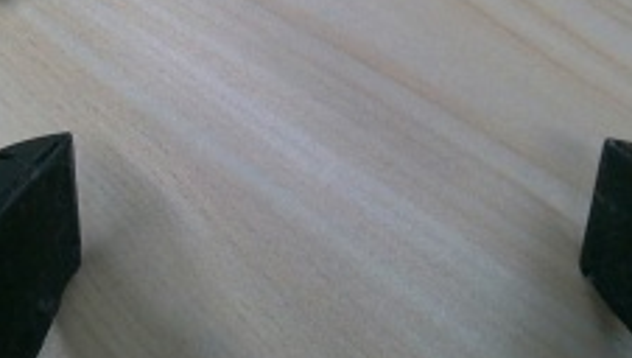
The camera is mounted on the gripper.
Could you work out the distance between the surface at column 191, row 303 and the surface at column 241, row 60?
Options: 2.7 cm | 8.4 cm | 4.8 cm | 14.9 cm
4.8 cm
What distance separates the surface at column 76, row 146 from the camera?
Options: 21.5 cm | 10.9 cm | 5.5 cm | 2.8 cm
10.9 cm
please estimate depth for the surface at column 454, row 82
Options: 4.1 cm | 6.9 cm | 11.9 cm
11.9 cm
